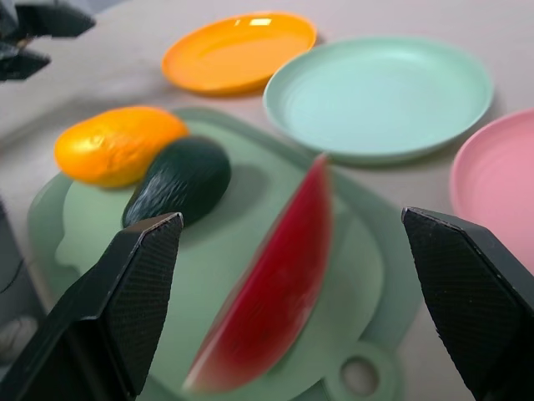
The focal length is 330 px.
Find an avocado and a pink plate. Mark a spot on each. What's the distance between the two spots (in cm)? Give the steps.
Avocado: pixel (186, 180), depth ≈ 22.0 cm
Pink plate: pixel (492, 175), depth ≈ 20.3 cm
Gap in the image plane ≈ 19.5 cm
Depth gap = 22.0 - 20.3 = 1.7 cm
Straight-line distance = sqrt(gap in the image plane^2 + depth gap^2) = sqrt(19.5^2 + 1.7^2) = 19.6 cm
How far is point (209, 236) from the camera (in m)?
0.224
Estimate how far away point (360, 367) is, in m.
0.152
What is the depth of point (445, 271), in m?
0.078
